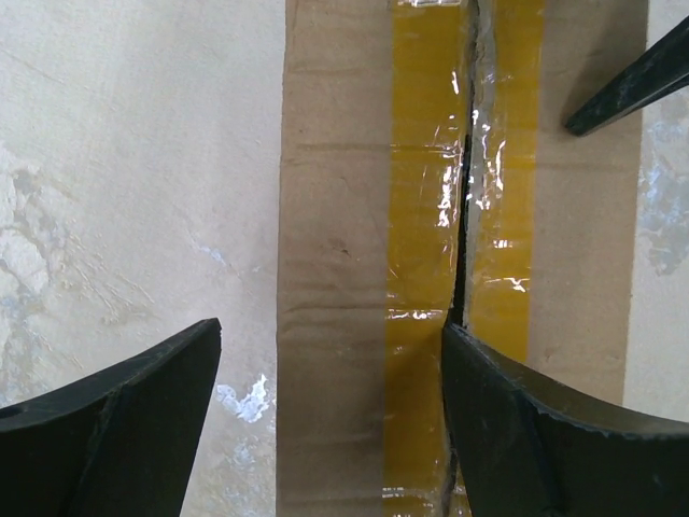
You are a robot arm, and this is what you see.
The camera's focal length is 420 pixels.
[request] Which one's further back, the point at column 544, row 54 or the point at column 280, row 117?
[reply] the point at column 280, row 117
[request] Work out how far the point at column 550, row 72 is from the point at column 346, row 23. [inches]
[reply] 2.6in
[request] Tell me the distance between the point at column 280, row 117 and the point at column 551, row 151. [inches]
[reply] 7.0in
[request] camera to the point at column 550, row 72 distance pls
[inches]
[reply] 5.1in
